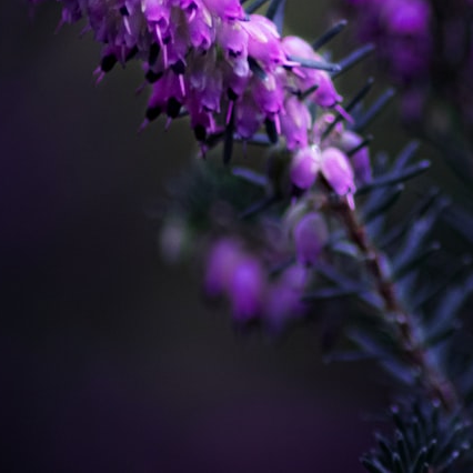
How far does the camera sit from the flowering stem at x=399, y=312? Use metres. 0.136 m
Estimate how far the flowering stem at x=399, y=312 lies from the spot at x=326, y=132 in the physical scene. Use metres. 0.024 m
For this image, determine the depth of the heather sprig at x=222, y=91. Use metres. 0.116 m
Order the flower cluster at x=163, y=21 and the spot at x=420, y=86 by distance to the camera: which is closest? the flower cluster at x=163, y=21
